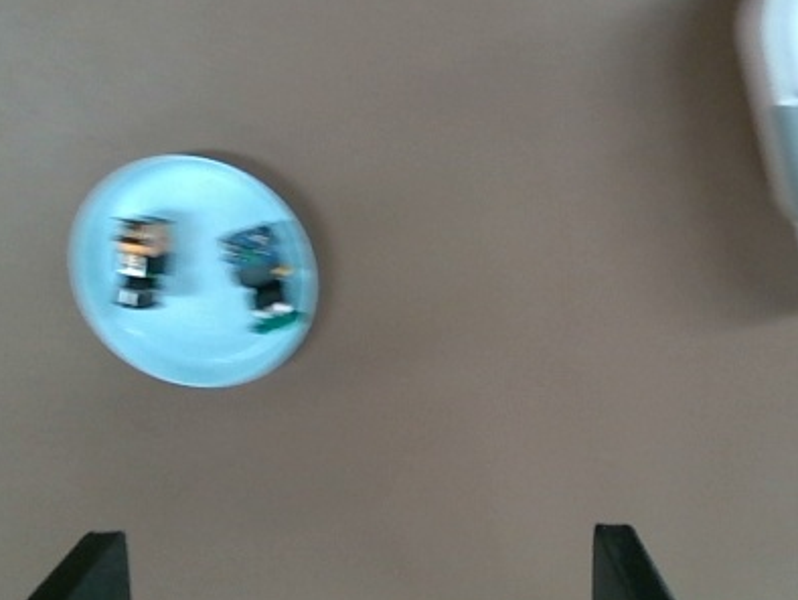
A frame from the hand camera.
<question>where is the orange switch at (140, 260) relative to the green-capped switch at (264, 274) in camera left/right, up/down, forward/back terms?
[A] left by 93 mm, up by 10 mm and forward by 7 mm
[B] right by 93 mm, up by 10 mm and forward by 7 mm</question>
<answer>[A] left by 93 mm, up by 10 mm and forward by 7 mm</answer>
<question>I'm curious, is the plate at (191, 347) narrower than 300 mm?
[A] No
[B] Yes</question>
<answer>[B] Yes</answer>
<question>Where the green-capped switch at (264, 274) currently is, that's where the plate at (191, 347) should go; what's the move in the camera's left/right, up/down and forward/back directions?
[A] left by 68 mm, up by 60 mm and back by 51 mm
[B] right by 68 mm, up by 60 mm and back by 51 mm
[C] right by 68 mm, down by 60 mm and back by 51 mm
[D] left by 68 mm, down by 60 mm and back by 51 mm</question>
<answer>[B] right by 68 mm, up by 60 mm and back by 51 mm</answer>
